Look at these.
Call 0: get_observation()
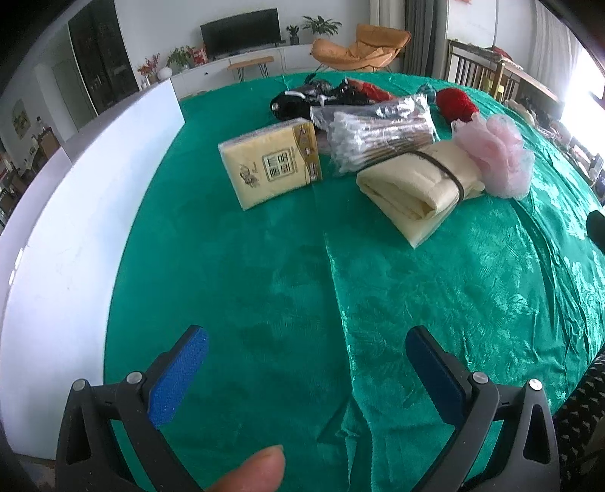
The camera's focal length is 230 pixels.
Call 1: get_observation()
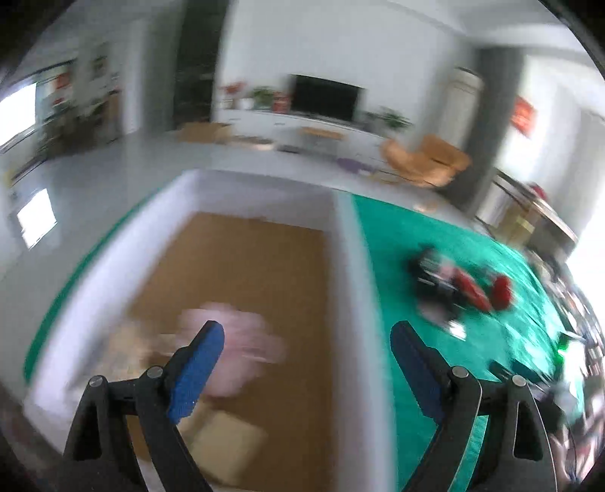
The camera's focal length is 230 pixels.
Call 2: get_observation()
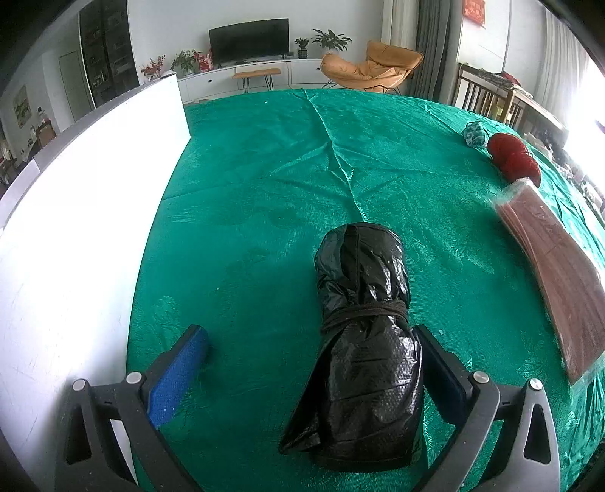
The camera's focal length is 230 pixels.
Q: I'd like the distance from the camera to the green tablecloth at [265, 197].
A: about 176 mm
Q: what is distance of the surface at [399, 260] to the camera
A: about 102 mm
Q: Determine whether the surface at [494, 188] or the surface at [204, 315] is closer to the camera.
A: the surface at [204, 315]
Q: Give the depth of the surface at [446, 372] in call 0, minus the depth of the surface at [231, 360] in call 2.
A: -38 mm
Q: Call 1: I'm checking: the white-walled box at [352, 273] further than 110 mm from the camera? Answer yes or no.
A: yes
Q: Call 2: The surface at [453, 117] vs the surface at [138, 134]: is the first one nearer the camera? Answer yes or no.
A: no
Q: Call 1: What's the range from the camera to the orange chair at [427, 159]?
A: about 1848 mm
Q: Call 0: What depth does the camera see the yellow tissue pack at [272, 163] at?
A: about 162 mm
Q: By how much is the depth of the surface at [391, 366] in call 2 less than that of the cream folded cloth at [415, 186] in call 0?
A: 65 mm
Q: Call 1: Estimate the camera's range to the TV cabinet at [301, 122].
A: about 2380 mm
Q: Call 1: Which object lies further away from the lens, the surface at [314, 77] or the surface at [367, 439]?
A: the surface at [314, 77]
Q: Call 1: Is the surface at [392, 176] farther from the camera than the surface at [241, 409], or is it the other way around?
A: the surface at [392, 176]
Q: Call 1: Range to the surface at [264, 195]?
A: about 418 mm
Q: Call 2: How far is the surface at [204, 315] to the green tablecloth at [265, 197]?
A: about 102 mm
